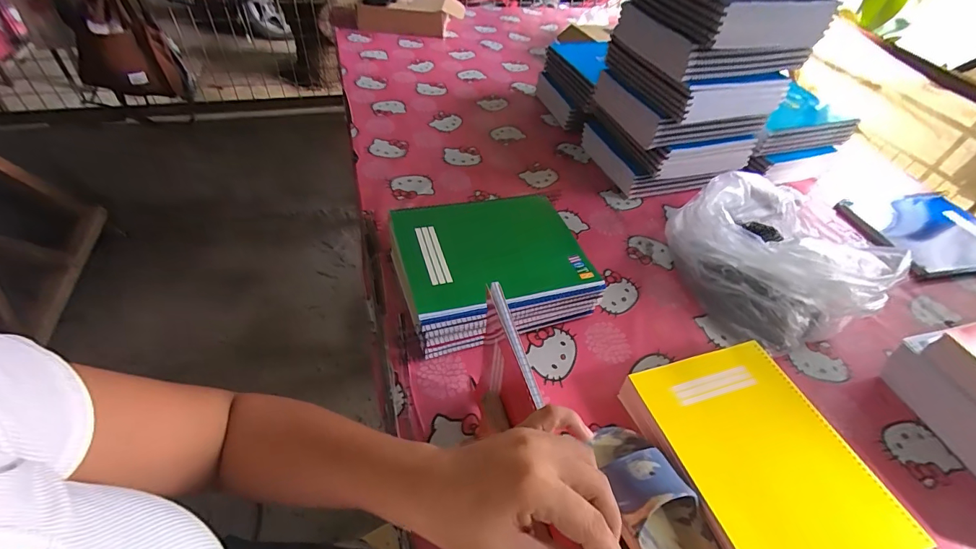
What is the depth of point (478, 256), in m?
0.572
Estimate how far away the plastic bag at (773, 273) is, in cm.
65.1
